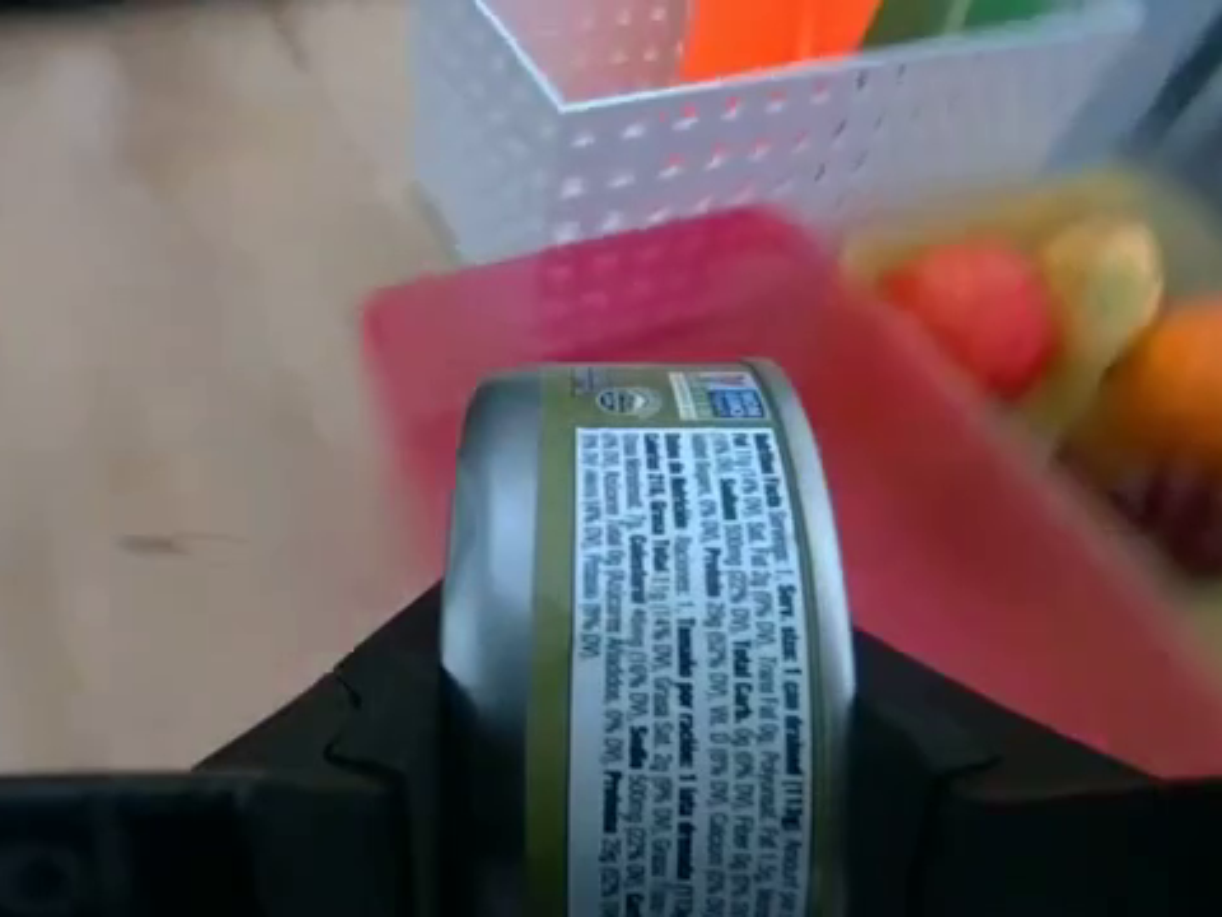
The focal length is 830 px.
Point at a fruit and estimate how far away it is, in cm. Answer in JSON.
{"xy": [966, 289], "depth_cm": 30.9}
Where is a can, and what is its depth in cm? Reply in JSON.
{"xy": [650, 666], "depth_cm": 7.2}
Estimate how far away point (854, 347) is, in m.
0.318
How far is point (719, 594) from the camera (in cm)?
7.4
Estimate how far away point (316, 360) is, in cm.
35.0
